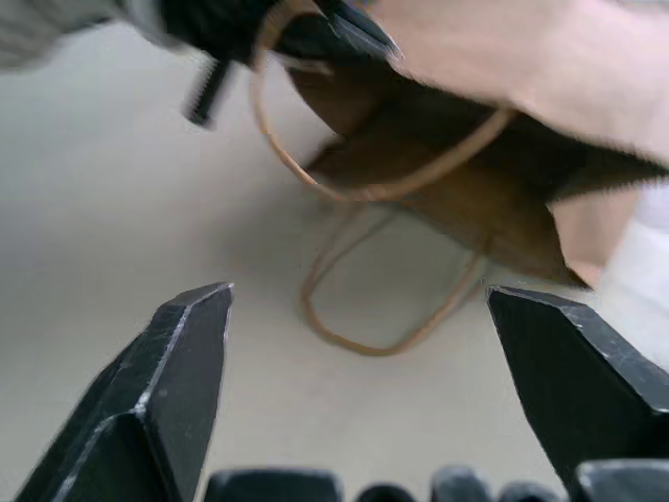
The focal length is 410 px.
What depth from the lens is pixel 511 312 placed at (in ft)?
0.305

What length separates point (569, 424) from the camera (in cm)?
7.2

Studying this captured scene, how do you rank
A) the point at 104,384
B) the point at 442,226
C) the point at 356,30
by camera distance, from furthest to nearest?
the point at 442,226
the point at 356,30
the point at 104,384

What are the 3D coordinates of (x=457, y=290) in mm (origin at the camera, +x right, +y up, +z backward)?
(72, -21, -231)

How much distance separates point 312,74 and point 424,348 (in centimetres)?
16.2

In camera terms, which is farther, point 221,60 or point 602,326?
point 221,60

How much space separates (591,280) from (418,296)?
0.092 meters

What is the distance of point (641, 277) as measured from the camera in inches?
8.80

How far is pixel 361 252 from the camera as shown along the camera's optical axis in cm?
25.6

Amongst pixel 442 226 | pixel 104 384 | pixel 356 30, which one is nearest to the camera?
pixel 104 384

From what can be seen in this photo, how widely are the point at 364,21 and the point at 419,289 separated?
140 millimetres

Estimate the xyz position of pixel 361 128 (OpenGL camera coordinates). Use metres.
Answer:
(0.023, 0.088, -0.290)

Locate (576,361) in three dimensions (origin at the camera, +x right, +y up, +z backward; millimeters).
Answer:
(42, -19, -70)

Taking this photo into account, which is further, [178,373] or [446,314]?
[446,314]

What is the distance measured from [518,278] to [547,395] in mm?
167

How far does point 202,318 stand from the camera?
8.1 centimetres

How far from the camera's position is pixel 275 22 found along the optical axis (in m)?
0.192

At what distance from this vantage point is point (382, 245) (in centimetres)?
25.8

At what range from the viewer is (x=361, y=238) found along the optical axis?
263 millimetres

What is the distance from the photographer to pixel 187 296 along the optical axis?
87 millimetres

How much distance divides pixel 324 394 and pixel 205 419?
0.422ft

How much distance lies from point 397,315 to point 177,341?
17.0cm

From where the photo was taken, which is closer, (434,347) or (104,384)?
(104,384)
